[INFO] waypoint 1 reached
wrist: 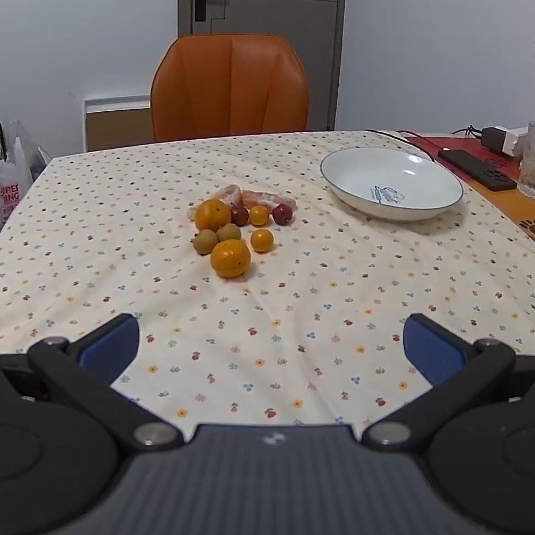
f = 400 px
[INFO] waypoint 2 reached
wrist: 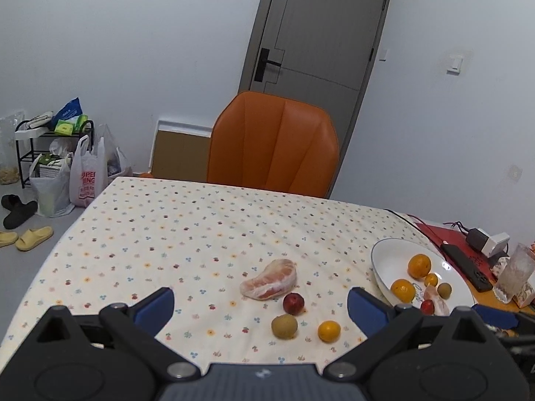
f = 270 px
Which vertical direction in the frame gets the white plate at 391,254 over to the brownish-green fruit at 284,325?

down

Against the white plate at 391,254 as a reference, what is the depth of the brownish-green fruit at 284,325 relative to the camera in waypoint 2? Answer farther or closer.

closer

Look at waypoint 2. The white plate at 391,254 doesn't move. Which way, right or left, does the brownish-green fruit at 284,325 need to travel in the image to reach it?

right

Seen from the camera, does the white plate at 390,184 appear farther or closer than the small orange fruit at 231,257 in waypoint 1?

farther

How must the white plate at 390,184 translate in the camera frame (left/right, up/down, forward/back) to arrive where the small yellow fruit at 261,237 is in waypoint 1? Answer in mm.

192 millimetres to the left, 75 millimetres down, 158 millimetres back

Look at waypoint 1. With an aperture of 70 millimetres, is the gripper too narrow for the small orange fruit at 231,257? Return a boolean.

false

